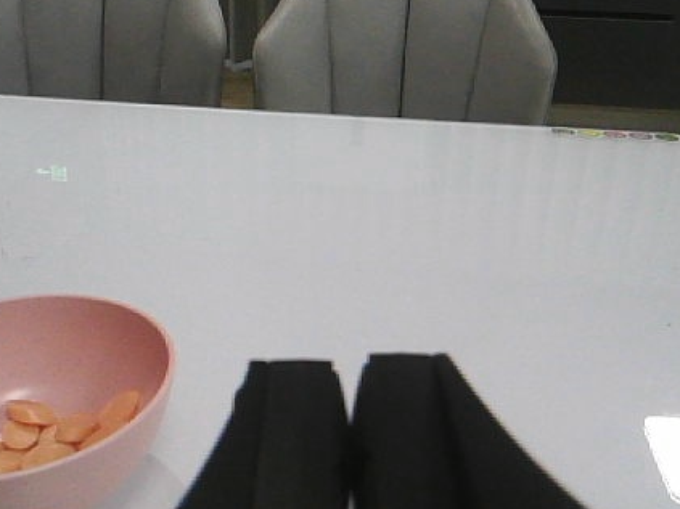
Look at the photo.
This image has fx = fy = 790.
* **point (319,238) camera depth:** 60.6 centimetres
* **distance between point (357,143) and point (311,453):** 74.1 centimetres
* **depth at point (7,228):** 60.1 centimetres
